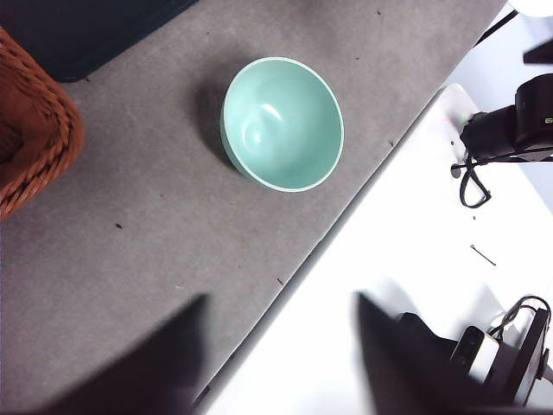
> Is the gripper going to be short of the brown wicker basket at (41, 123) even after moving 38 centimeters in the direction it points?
Nope.
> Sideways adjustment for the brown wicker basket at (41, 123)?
Left by 6.4 inches.
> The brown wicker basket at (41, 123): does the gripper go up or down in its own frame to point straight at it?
Up.
